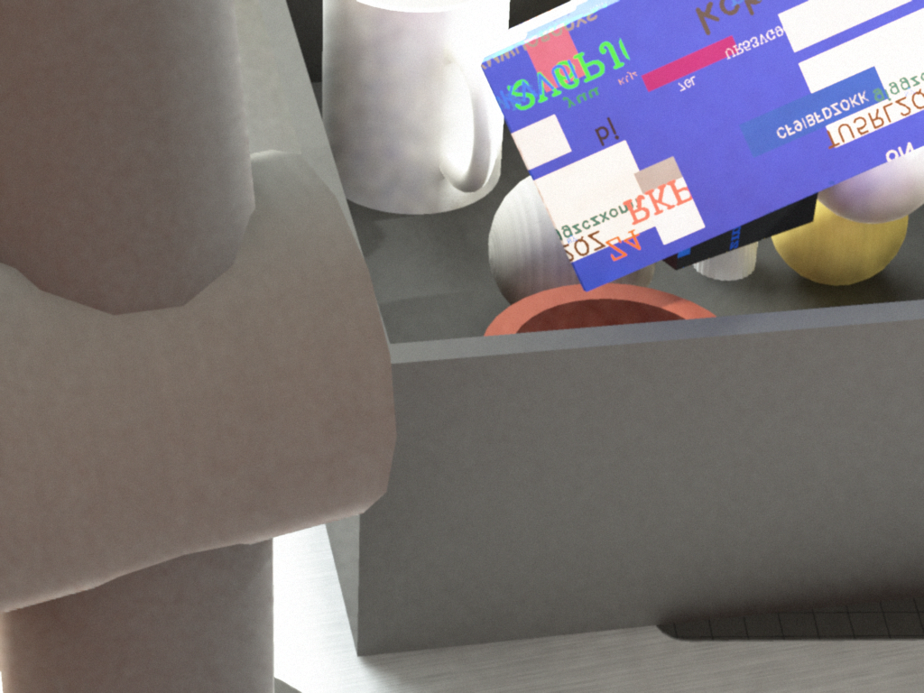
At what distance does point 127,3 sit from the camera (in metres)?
0.60

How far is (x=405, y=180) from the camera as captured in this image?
1.08m

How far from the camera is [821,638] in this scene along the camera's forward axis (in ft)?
2.88

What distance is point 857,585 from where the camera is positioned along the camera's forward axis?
2.909ft

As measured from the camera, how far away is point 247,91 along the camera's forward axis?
105.5cm

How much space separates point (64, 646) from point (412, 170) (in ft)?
1.43

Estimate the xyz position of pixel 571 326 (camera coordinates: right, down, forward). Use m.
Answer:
(0.041, -0.008, 0.956)

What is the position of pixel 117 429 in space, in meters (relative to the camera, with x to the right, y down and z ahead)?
(-0.083, 0.020, 0.618)

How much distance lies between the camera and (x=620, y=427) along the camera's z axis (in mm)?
826

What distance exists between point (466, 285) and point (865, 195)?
171 mm

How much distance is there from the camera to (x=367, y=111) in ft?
3.49

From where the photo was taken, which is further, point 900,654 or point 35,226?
point 900,654

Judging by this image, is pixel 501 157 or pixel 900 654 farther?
pixel 501 157

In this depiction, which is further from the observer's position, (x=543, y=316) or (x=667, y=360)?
(x=543, y=316)

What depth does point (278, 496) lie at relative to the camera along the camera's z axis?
651 mm

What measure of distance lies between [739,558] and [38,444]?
328 millimetres

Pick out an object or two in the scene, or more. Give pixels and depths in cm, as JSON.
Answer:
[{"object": "mug", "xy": [411, 101], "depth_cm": 105.6}]
